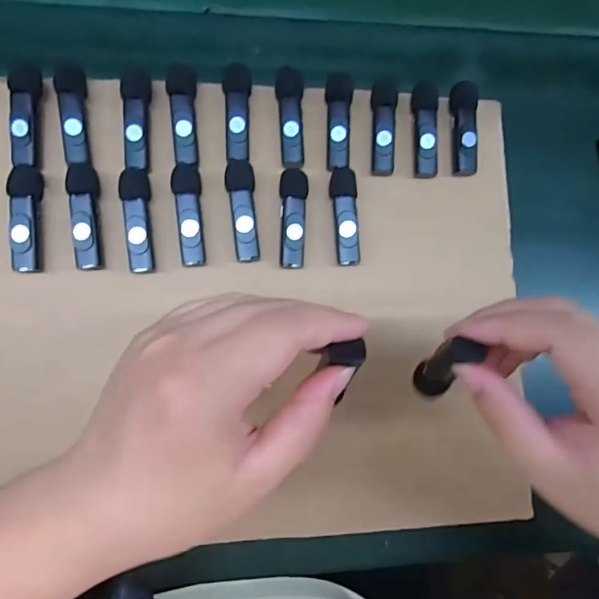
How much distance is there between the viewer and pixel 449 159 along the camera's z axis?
1.085 feet

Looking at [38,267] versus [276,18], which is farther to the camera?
[276,18]

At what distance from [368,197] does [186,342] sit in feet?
0.657

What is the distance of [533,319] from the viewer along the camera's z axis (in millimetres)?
188

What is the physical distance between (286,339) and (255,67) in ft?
0.842

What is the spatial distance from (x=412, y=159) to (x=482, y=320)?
0.162 meters

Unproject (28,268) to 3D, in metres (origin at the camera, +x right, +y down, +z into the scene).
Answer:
(-0.165, -0.019, 0.282)

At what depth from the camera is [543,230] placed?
371mm

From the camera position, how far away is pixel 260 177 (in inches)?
12.07

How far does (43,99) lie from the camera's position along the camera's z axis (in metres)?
0.296

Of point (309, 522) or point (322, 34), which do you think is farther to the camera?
point (322, 34)

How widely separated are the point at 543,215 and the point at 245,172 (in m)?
0.241

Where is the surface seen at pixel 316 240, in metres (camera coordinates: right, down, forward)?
(0.011, -0.039, 0.308)

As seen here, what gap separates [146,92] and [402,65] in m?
0.186

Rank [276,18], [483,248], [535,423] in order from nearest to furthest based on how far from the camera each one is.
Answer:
[535,423] → [483,248] → [276,18]

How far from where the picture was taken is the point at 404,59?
0.352 m

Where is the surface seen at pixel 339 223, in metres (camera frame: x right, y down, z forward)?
(0.026, -0.050, 0.304)

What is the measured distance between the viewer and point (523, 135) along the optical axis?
0.373m

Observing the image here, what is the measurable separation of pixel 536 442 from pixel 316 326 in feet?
0.357

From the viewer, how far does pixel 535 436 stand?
194 millimetres

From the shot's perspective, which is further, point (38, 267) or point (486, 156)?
point (486, 156)

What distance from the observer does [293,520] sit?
0.308 metres

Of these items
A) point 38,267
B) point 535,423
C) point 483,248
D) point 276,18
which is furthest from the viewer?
point 276,18
